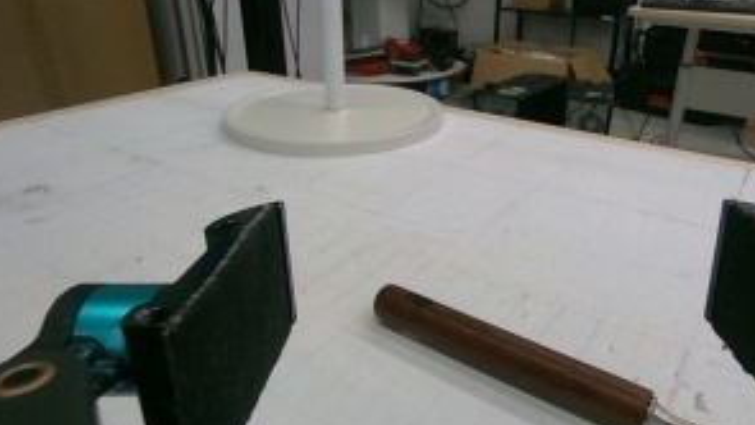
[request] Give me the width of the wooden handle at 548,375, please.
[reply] about 18 millimeters
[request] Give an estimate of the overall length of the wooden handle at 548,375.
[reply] about 121 millimeters
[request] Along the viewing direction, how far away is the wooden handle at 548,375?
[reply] about 212 millimeters
